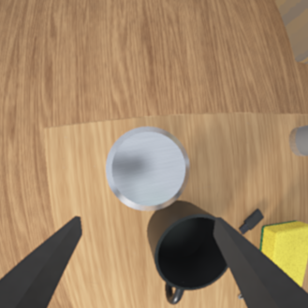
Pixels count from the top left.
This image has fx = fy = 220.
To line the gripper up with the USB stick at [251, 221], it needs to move 13.9cm right.
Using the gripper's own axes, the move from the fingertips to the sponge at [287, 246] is 18.9cm right, 8.0cm down and 7.2cm forward.
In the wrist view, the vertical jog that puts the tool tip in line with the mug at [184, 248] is 8.2cm down.
